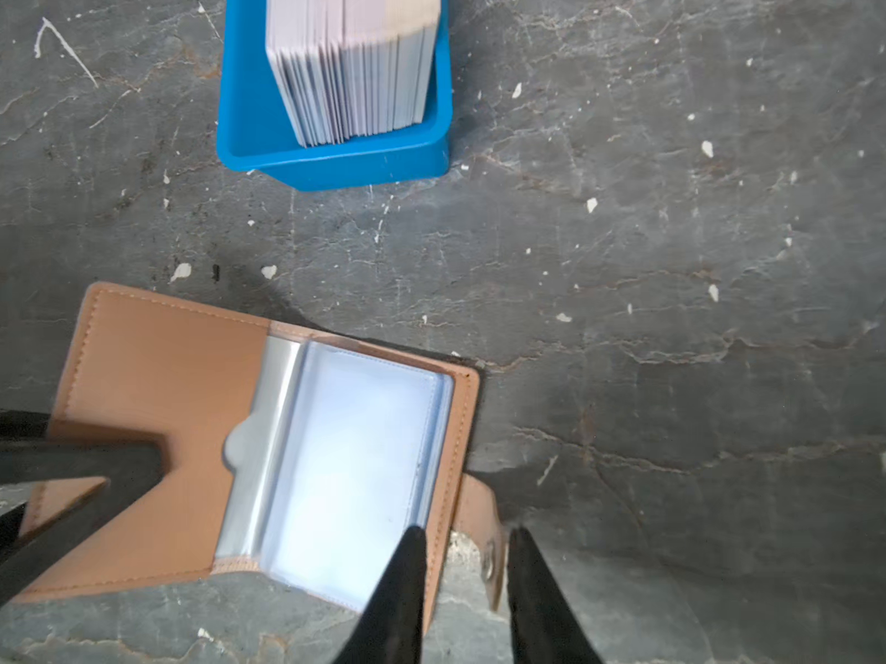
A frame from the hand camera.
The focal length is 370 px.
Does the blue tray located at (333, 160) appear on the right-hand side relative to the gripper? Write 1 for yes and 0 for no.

0

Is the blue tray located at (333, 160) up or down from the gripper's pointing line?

Shift up.

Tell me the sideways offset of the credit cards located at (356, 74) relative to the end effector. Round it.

From here, 5 cm to the left.

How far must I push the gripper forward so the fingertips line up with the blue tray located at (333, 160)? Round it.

Approx. 10 cm.

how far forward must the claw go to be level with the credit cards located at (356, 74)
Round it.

11 cm.

